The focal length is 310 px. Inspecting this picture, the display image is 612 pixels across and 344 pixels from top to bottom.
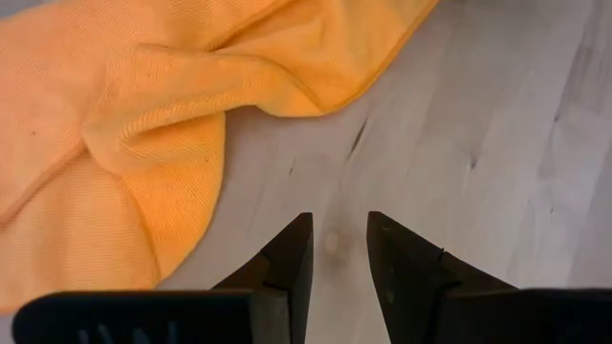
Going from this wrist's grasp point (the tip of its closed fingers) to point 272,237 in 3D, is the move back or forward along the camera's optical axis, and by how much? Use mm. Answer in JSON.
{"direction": "forward", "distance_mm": 106}

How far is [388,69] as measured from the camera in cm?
22.5

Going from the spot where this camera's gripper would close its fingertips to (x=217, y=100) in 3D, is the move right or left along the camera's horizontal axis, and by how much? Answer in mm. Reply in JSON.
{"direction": "left", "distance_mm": 63}

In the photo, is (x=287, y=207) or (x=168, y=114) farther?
(x=287, y=207)

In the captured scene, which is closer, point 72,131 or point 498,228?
point 72,131

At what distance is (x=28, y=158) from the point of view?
0.192 m

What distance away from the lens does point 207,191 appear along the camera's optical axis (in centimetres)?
20.1

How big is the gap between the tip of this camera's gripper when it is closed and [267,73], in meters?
0.117

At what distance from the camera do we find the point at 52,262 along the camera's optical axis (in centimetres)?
18.9

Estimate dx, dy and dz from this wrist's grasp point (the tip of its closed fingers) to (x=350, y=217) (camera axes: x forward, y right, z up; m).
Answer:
(0.110, 0.019, -0.011)

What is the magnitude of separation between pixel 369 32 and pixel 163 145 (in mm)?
158

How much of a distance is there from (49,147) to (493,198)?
304mm

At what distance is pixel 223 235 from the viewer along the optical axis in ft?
0.702

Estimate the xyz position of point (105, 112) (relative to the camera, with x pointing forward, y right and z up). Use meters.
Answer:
(0.185, -0.123, 0.038)

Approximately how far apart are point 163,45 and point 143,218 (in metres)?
0.113

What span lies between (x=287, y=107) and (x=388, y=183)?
0.090 metres

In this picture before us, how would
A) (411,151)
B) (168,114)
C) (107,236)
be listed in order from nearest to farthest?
(168,114)
(107,236)
(411,151)

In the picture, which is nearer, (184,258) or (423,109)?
(184,258)

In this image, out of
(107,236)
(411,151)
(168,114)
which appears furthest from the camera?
(411,151)

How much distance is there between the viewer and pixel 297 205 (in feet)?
0.715

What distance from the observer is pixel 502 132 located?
0.229 meters

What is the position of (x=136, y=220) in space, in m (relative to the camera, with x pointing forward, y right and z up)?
(0.197, -0.111, -0.029)

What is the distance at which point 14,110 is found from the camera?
19.3cm

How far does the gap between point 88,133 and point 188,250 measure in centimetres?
9.2

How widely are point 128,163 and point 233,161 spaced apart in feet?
0.211

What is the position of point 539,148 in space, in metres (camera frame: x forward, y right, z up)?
(0.231, 0.174, 0.020)

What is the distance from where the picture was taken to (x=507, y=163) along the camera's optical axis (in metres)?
0.229
